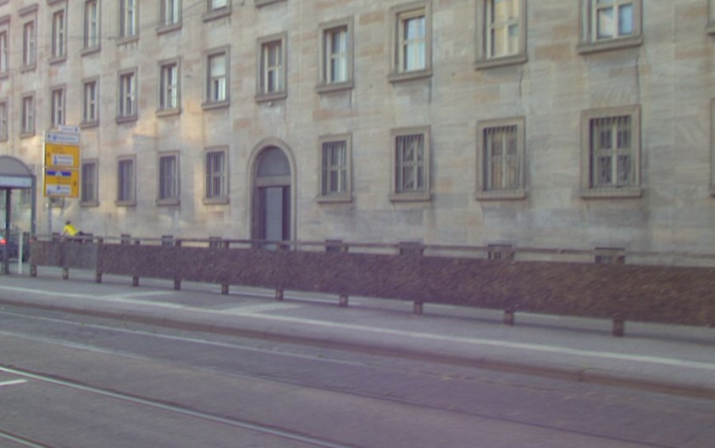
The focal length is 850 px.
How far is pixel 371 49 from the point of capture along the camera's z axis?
101ft

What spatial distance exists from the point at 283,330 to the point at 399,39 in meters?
20.9

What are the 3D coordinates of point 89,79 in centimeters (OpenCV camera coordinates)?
(-1400, -739, 4259)

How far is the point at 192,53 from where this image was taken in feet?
122

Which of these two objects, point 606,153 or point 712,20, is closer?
point 712,20

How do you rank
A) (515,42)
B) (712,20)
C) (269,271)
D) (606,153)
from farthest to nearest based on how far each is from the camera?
(515,42), (606,153), (712,20), (269,271)

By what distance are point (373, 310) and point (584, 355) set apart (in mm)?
4782

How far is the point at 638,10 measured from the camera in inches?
989

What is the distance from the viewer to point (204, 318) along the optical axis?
40.8 ft

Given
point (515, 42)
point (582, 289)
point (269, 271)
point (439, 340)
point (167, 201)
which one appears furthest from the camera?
point (167, 201)

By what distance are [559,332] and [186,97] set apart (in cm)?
2843

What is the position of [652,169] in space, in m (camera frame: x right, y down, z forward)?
(7.75, -1.45, 24.97)

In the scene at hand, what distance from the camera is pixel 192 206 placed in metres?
37.1

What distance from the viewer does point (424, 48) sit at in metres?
29.4

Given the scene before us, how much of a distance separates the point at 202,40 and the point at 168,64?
2463 mm

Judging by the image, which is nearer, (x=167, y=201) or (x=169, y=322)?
(x=169, y=322)

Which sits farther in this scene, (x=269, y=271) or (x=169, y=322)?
(x=269, y=271)

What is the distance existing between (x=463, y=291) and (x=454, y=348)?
252 centimetres

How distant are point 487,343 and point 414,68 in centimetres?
2076

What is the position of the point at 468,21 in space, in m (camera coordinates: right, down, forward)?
(3.45, -6.36, 28.48)

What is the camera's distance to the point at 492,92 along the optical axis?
27.9m

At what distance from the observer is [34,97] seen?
46156 millimetres

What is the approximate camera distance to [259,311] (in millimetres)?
13366
